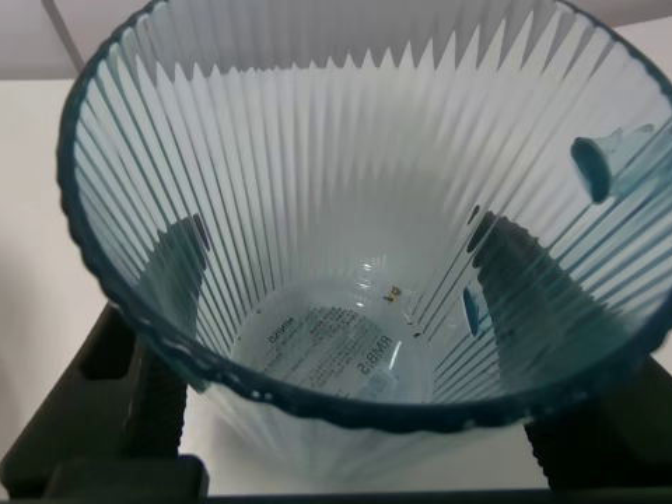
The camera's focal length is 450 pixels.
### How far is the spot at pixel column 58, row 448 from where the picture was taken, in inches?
2.4

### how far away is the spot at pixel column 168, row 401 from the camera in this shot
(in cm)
8.4

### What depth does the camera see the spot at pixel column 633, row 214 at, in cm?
8.7

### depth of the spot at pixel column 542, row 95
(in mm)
104

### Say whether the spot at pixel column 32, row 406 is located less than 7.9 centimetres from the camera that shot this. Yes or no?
No

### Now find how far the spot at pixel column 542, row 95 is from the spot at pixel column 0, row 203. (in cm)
20.2

